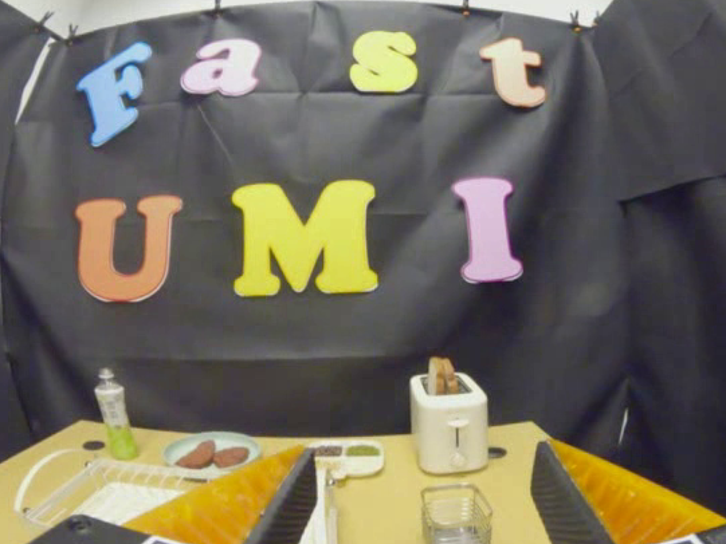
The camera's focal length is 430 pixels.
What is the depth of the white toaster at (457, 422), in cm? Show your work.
True size ≈ 13.1 cm
Endpoints: (410, 425), (486, 421)
Size in pixels = √((486 − 410)² + (425 − 421)²) = 76 px
Depth = focal length × true size ÷ size in pixels = 430 × 13.1 ÷ 76 = 74.1 cm
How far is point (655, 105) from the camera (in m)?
0.914
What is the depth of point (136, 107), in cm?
91.1
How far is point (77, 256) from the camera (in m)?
0.861
